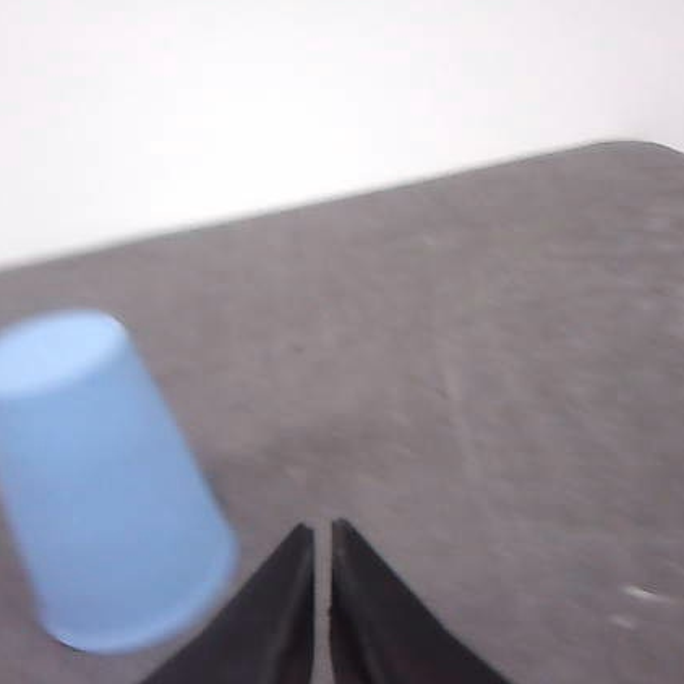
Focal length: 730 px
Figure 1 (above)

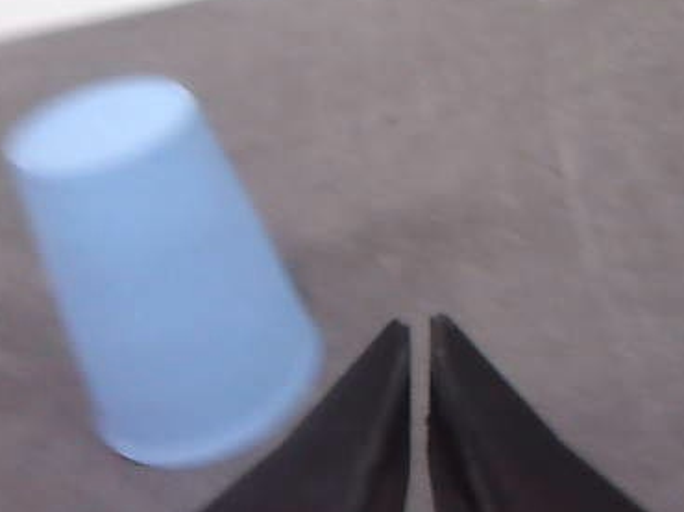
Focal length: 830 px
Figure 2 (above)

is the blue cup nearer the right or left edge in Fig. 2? Left
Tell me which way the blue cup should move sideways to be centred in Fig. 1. Right
